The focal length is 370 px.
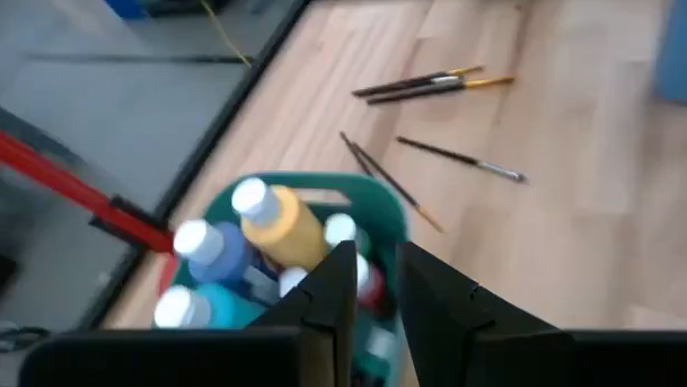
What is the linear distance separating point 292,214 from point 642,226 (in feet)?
0.971

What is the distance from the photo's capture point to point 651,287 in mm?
285

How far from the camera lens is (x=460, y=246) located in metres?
0.354

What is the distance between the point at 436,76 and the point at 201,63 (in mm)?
2362

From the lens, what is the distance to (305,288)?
0.245 feet

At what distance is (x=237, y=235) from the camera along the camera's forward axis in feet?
0.905

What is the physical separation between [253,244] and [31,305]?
2.196 meters

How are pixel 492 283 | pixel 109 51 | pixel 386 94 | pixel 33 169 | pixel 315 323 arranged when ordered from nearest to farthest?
1. pixel 315 323
2. pixel 33 169
3. pixel 492 283
4. pixel 386 94
5. pixel 109 51

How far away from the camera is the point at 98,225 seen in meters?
0.296

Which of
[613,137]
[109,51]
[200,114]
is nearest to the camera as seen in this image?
[613,137]

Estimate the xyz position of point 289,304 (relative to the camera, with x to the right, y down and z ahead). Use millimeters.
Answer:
(-10, 21, 68)

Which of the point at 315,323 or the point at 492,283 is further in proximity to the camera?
the point at 492,283

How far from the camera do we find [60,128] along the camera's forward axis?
8.781 feet

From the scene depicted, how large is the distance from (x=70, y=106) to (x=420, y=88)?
10.650 feet

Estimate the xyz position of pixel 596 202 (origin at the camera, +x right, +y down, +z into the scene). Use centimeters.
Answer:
(23.2, 0.8, 33.2)

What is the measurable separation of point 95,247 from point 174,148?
2.154ft

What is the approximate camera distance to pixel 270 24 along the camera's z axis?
7.836 ft

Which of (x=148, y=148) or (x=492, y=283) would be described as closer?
(x=492, y=283)

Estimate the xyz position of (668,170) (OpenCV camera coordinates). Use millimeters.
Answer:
(292, -20, 324)

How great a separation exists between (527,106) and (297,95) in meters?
0.322

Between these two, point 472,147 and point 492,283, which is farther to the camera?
point 472,147

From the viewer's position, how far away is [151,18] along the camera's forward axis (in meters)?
3.133

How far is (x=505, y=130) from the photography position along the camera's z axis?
1.326ft
